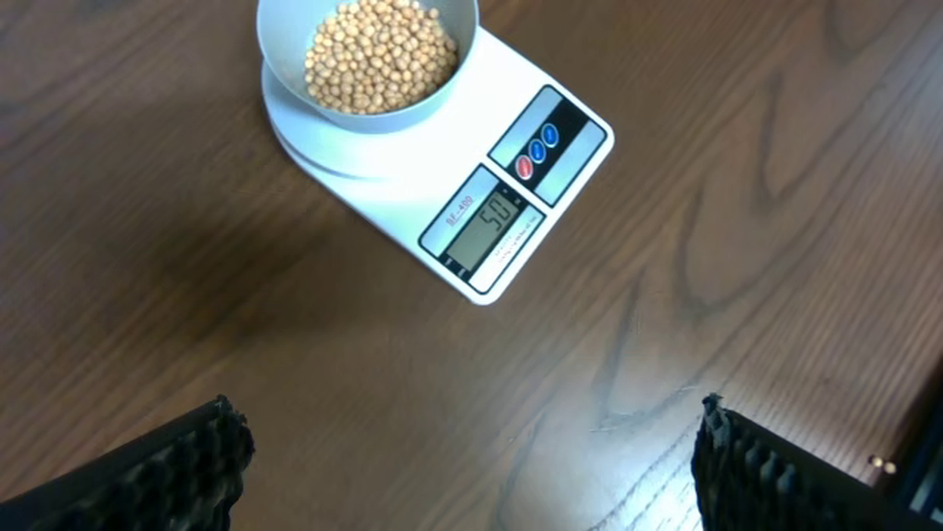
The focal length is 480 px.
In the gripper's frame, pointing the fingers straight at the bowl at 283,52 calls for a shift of 10.8 cm left and 6.2 cm up.
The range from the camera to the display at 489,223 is 30.7 cm.
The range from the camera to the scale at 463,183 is 30.7 cm.
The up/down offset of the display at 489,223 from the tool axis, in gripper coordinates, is 3.8 cm down.
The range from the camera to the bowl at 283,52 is 26.9 cm.
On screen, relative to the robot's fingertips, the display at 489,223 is higher.
